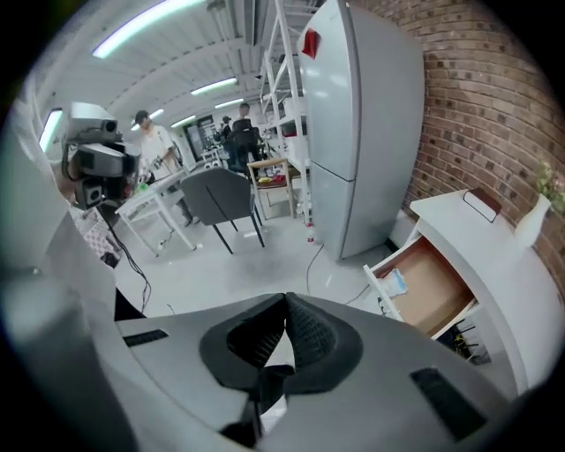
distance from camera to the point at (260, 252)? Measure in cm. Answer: About 138.5 centimeters.
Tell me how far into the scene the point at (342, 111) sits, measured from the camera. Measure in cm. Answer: About 49.8 centimeters.
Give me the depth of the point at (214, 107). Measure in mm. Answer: About 4298 millimeters.
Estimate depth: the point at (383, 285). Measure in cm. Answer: About 45.2 centimeters.
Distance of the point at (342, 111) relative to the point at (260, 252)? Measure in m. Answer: About 1.324 meters.
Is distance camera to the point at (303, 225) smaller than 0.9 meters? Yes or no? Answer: No.
